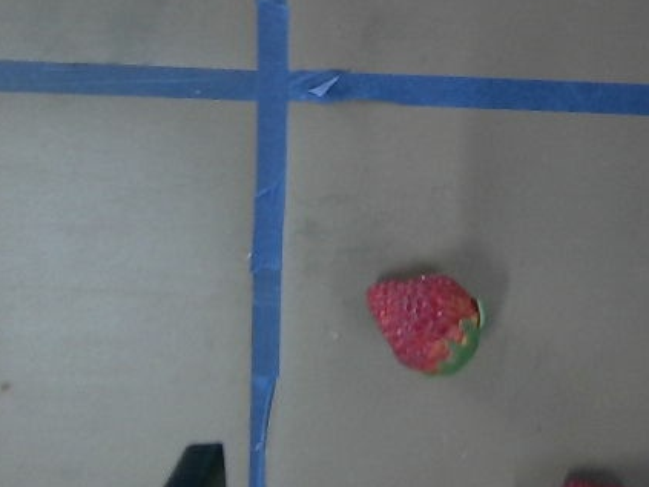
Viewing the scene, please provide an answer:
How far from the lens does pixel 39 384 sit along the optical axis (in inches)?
10.45

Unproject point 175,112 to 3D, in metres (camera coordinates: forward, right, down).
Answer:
(0.236, -0.048, -0.043)

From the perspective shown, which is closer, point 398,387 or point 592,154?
point 592,154

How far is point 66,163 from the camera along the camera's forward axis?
0.798 feet

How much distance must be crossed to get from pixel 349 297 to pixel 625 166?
10.3 cm

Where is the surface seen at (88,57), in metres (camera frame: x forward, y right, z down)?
(0.233, -0.076, -0.060)

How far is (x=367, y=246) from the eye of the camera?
24.2 cm

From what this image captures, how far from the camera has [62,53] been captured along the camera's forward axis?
0.234m

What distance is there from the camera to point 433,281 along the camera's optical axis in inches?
9.01

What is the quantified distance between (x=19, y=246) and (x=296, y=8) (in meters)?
0.124

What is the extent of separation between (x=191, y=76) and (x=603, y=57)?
0.436 feet

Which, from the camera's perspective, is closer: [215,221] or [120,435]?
[215,221]

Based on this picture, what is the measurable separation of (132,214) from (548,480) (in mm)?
175

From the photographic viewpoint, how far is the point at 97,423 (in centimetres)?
26.8

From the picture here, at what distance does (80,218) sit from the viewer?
24.8cm

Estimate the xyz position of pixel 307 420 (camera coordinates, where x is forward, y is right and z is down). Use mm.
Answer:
(261, -6, 63)

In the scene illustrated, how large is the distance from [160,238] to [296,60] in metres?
0.076

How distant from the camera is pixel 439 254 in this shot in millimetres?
241

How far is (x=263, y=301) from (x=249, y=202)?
0.116ft

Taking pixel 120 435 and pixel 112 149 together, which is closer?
pixel 112 149

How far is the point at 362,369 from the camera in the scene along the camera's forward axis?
0.834ft
